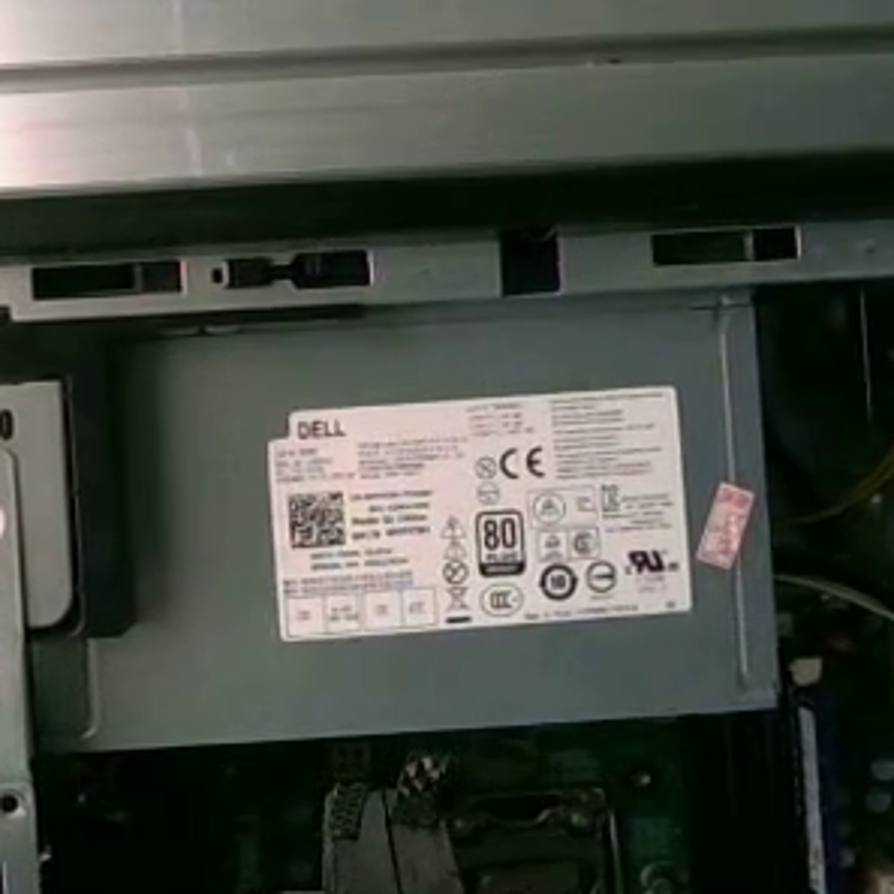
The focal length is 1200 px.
width of the white sticker at 483,510 (centimeters)	4.2
the white sticker at 483,510 length estimate (centimeters)	7.6
distance from camera to the white sticker at 483,510 (centimeters)	22.2
